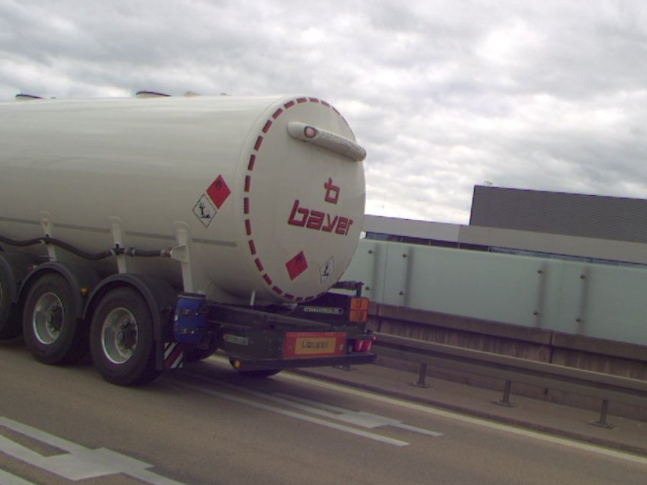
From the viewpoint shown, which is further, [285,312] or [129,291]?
[129,291]

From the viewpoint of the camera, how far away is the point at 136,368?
8013mm

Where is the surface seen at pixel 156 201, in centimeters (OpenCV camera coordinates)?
(-180, -42, 824)

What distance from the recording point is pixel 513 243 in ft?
210

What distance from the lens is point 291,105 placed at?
25.4ft

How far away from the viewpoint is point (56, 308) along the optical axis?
8.88 m

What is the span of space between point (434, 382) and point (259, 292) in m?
4.21

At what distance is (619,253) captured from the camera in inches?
2348

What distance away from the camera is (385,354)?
27.8 ft

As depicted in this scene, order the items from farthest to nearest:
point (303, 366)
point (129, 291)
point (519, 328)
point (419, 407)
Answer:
1. point (519, 328)
2. point (419, 407)
3. point (129, 291)
4. point (303, 366)

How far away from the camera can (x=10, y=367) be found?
338 inches

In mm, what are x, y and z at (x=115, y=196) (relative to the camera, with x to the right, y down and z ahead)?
(-2350, -496, 8644)

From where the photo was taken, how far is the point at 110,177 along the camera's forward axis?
28.5 feet

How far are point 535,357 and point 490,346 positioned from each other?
75 cm

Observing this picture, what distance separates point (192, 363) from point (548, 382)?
4.51m

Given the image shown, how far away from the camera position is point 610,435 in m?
8.45

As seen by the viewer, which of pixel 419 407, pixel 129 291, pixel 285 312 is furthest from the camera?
pixel 419 407

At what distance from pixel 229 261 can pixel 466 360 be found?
381 centimetres

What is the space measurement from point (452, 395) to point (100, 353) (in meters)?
4.66

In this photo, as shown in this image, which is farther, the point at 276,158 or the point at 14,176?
the point at 14,176

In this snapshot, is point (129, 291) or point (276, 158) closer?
point (276, 158)

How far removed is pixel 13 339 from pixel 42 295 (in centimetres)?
74

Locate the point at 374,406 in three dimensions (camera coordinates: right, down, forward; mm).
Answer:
(631, 1924, 8871)
